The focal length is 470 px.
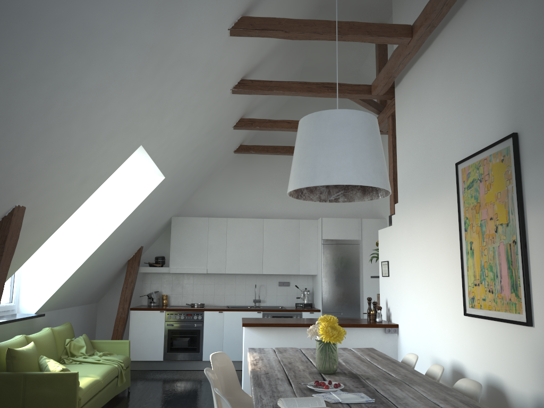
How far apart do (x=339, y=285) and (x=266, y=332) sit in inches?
103

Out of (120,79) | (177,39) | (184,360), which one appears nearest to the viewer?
(120,79)

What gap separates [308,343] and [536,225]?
2.89 m

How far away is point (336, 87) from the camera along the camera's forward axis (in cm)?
542

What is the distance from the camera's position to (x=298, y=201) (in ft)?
27.4

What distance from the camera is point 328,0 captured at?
5774 mm

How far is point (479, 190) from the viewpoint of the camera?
132 inches

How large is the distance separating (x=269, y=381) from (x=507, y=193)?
6.22 ft

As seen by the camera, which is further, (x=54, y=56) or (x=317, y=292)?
(x=317, y=292)

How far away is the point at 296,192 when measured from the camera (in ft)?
11.1

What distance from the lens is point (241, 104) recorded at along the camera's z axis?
6.19 m

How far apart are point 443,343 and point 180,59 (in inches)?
125

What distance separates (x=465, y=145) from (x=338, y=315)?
14.1ft

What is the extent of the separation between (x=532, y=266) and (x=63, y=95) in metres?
2.94

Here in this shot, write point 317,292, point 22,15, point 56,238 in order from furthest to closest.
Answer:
point 317,292 → point 56,238 → point 22,15

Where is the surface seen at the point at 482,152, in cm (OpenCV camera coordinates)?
(149, -36, 333)

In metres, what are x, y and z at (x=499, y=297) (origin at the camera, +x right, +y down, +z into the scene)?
(1.49, 0.61, 3.09)

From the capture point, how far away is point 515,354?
2.93 m

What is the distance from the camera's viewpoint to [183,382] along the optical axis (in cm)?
631

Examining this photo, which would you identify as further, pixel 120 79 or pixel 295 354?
pixel 295 354

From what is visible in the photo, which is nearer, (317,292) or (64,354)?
(64,354)

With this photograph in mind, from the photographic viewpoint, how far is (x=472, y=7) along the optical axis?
3590mm

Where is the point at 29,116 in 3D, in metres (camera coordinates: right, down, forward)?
(-1.36, -0.49, 2.65)
